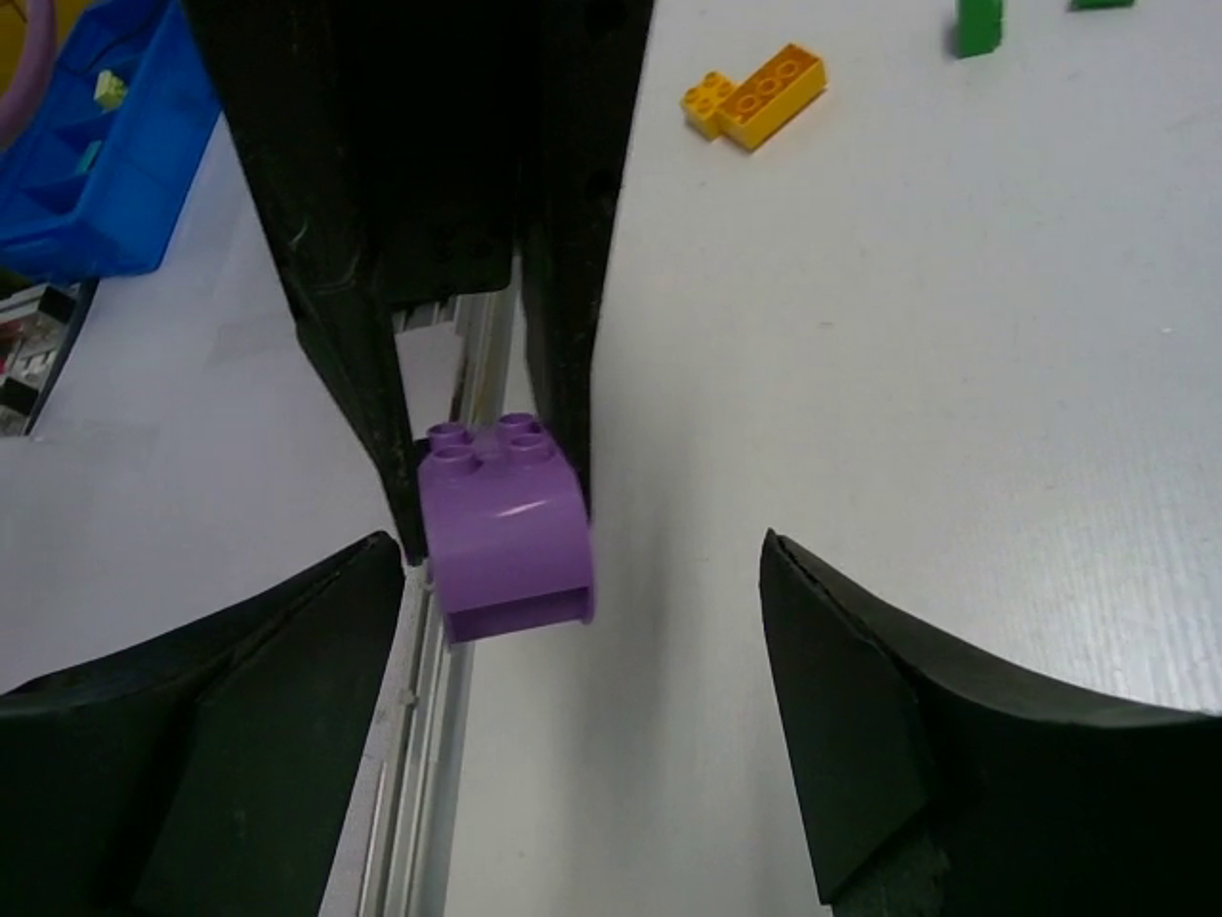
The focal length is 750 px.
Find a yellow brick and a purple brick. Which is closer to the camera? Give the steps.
Yellow brick: at (791, 81), depth ~ 46.3 cm
Purple brick: at (506, 526), depth ~ 14.9 cm
Compare the depths: 14.9 < 46.3
Answer: purple brick
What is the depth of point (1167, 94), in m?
0.377
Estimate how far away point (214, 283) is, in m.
0.684
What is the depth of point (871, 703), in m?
0.088
